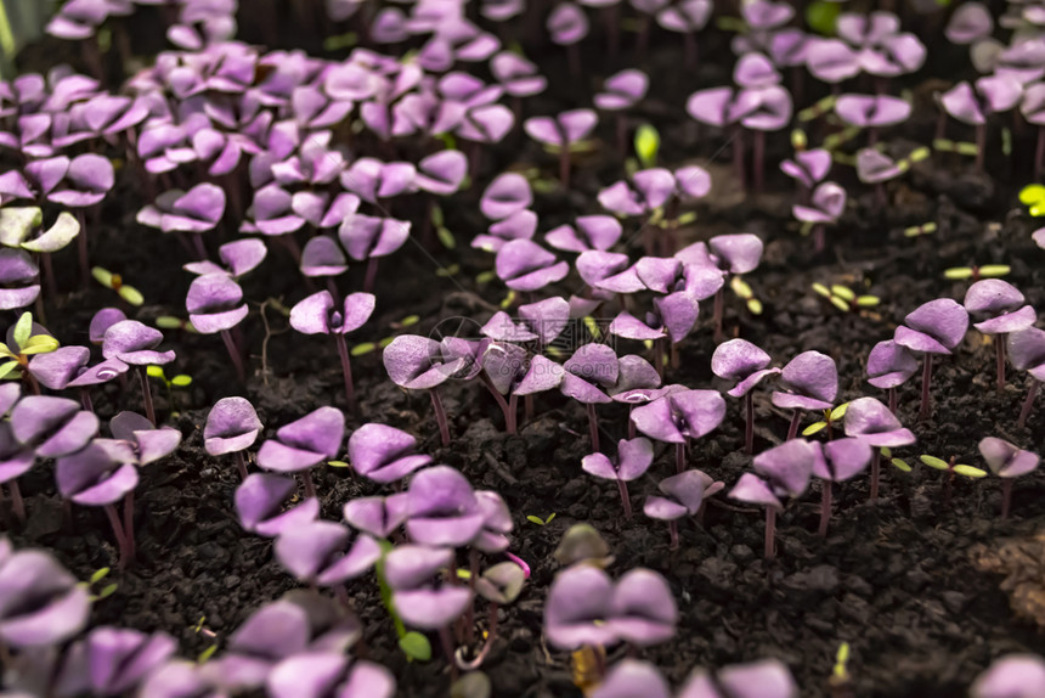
the purple seedling near (x=932, y=337) length: 0.9 in.
longest extent of the microgreen sprout near (x=845, y=297): 0.6 in.
the thin stalk near (x=346, y=372) distance from lens: 11.1 in.
more remote of the green sprout near (x=405, y=637) and the microgreen sprout near (x=845, y=297): The microgreen sprout.
